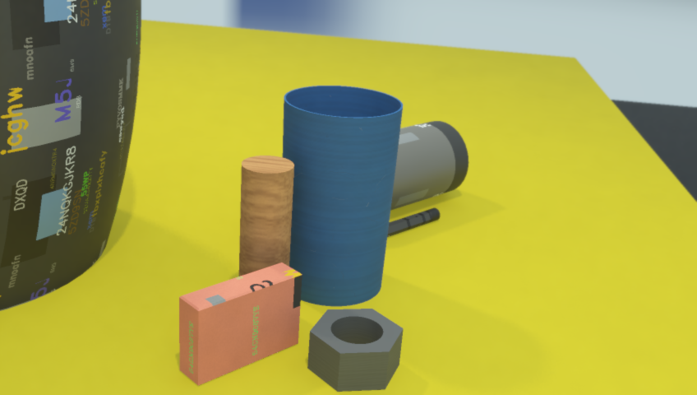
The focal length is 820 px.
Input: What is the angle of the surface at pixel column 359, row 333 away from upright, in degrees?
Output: approximately 0°
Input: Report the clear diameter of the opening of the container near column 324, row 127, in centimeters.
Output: approximately 6 cm
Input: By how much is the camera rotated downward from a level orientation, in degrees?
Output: approximately 22°
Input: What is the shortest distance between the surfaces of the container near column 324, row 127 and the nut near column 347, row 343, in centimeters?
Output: approximately 4 cm
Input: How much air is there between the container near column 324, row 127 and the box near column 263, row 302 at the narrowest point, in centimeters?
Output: approximately 3 cm
